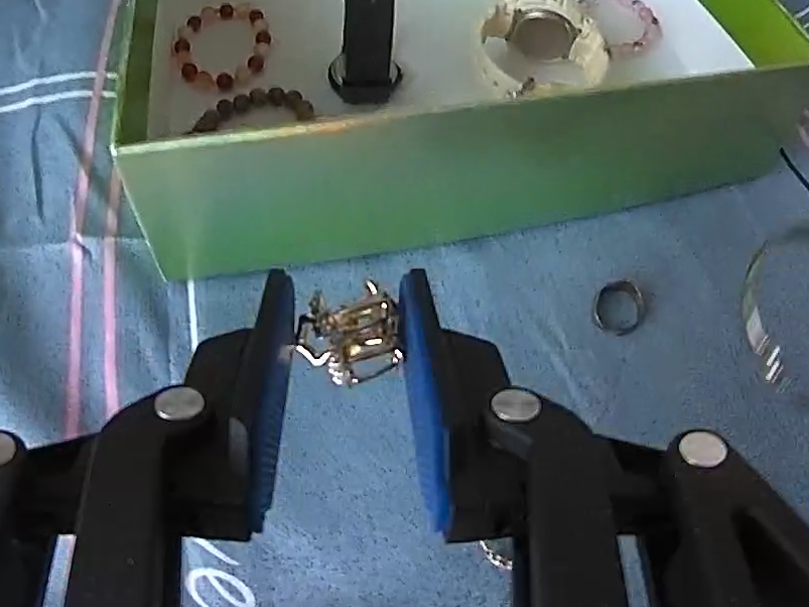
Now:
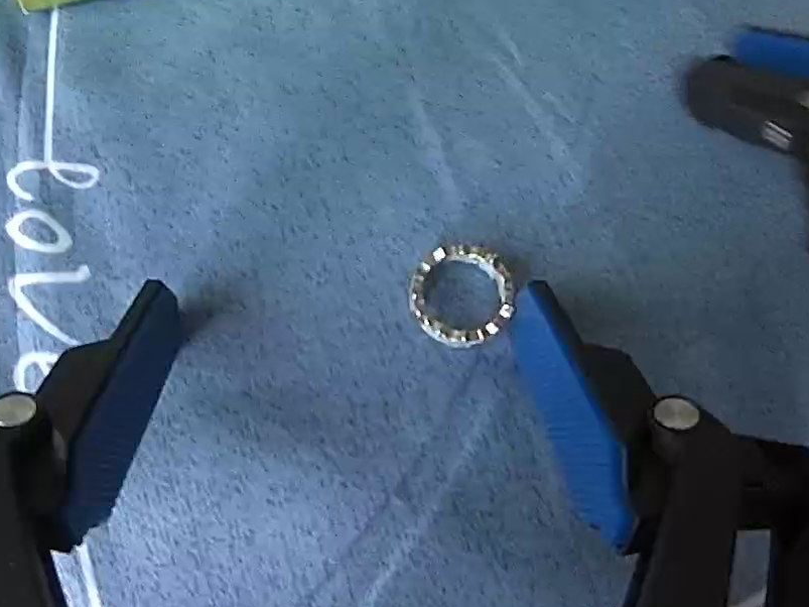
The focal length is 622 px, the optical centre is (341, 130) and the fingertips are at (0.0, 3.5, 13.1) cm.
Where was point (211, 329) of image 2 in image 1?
[337, 555]
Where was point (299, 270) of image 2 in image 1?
[400, 515]
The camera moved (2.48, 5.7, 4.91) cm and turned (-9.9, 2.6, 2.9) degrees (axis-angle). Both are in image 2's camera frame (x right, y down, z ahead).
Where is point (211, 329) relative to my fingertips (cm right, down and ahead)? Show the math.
In image 1: (337, 555)
Lens distortion: too large to triangulate
Depth ≈ 12.4 cm
Right of the camera ≈ -2.7 cm
Down from the camera ≈ 4.2 cm
From the fingertips = (right, down, depth) - fingertips = (-2.7, 4.2, 12.4) - (0.0, 3.5, 13.1) = (-2.7, 0.7, -0.7) cm
Between the fingers? maybe
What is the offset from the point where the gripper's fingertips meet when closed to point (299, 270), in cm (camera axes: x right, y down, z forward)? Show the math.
In image 1: (400, 515)
Lens distortion: too large to triangulate
Depth ≈ 13.2 cm
Right of the camera = (x - centre x) * depth / focal length = (299 - 341) * 13.2 / 622 = -0.9 cm
Down from the camera = (y - centre y) * depth / focal length = (270 - 130) * 13.2 / 622 = 3.0 cm
From the fingertips = (right, down, depth) - fingertips = (-0.9, 3.0, 13.2) - (0.0, 3.5, 13.1) = (-0.9, -0.5, 0.1) cm
Between the fingers? yes
